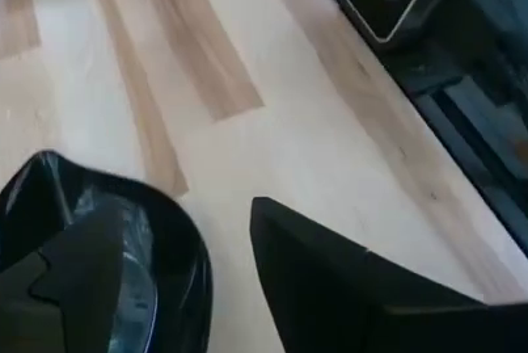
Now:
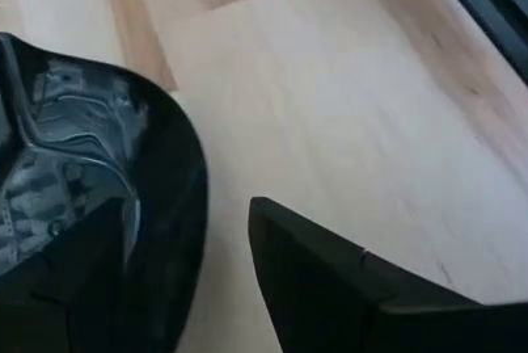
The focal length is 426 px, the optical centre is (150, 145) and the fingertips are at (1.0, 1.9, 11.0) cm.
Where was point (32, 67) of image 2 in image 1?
[74, 184]
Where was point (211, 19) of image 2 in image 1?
[217, 130]
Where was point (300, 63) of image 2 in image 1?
[289, 170]
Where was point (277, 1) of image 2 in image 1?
[271, 116]
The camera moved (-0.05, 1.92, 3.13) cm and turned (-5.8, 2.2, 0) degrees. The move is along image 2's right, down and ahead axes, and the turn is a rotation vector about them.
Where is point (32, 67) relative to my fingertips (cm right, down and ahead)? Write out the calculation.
Same point in image 1: (74, 184)
Lens distortion: small
Without the rotation = (74, 184) rotated by (5.8, -2.2, 0) degrees = (57, 141)
Parallax in y = 141 - 67 = 74 px
Pixels from centre = 141 - 145 = -4 px
Depth = (focal length * move down - pixels from centre * move ahead) / parallax = (426 * 1.92 - (-4) * 3.13) / 74 = (817.92 - (-12.52)) / 74 = 830.44 / 74 = 11.2 cm
Right of the camera = (x - centre x) * depth / focal length = (32 - 150) * 11.2 / 426 = -3.1 cm
Down from the camera = (y - centre y) * depth / focal length = (67 - 145) * 11.2 / 426 = -2.1 cm
From the fingertips = (right, down, depth) - fingertips = (-3.1, -2.1, 11.2) - (1.0, 1.9, 11.0) = (-4.1, -4.0, 0.2) cm
Between the fingers? no
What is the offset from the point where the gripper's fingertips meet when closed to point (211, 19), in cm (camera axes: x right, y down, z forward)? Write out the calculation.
Same point in image 1: (217, 130)
Lens distortion: small
Without the rotation = (217, 130) rotated by (5.8, -2.2, 0) degrees = (201, 87)
Parallax in y = 87 - 19 = 68 px
Pixels from centre = 87 - 145 = -58 px
Depth = (focal length * move down - pixels from centre * move ahead) / parallax = (426 * 1.92 - (-58) * 3.13) / 68 = (817.92 - (-181.54)) / 68 = 999.46 / 68 = 14.7 cm
Right of the camera = (x - centre x) * depth / focal length = (211 - 150) * 14.7 / 426 = 2.1 cm
Down from the camera = (y - centre y) * depth / focal length = (19 - 145) * 14.7 / 426 = -4.3 cm
From the fingertips = (right, down, depth) - fingertips = (2.1, -4.3, 14.7) - (1.0, 1.9, 11.0) = (1.1, -6.2, 3.7) cm
Between the fingers? no
